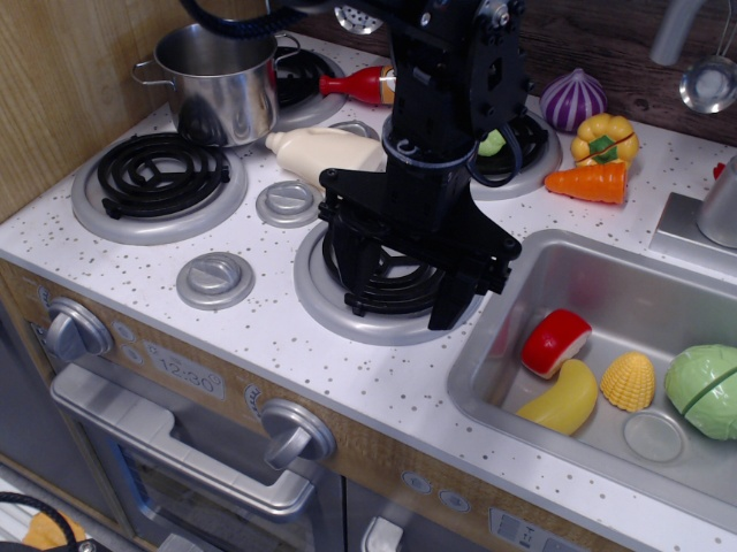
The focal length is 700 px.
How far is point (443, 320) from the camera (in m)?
0.357
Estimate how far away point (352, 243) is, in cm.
35.1
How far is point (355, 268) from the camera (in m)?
0.375
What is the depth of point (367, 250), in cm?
38.3
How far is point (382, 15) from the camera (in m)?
0.215
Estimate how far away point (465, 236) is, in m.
0.322
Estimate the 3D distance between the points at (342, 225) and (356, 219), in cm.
1.0
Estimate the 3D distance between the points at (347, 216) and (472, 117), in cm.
9.8
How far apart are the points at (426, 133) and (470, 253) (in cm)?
7.2
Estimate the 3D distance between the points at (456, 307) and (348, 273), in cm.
6.1
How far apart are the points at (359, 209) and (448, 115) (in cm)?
9.5
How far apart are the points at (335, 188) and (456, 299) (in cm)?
8.0
